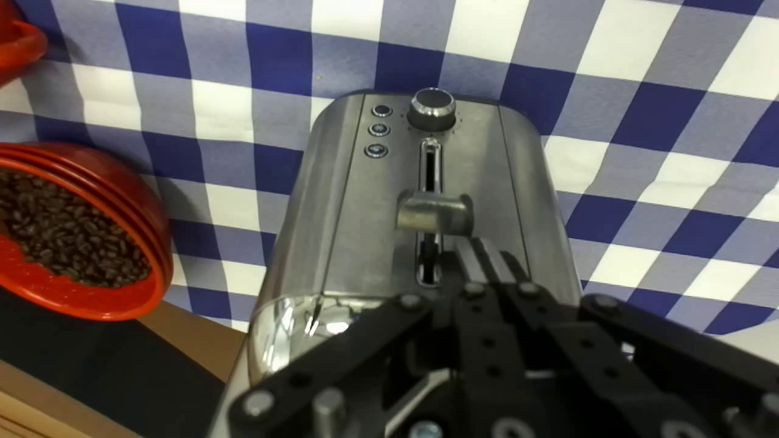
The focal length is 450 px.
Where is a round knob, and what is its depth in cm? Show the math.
Pixel: (431, 111)
Edges: (409, 109), (454, 109)
Span in pixels = 454 − 409 = 45 px
Real span ≈ 2.4 cm
Distance = focal length × real span / span in pixels = 450 × 2.4 / 45 = 24.0 cm
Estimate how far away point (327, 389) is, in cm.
9.0
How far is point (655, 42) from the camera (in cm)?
25.7
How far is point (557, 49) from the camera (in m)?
0.264
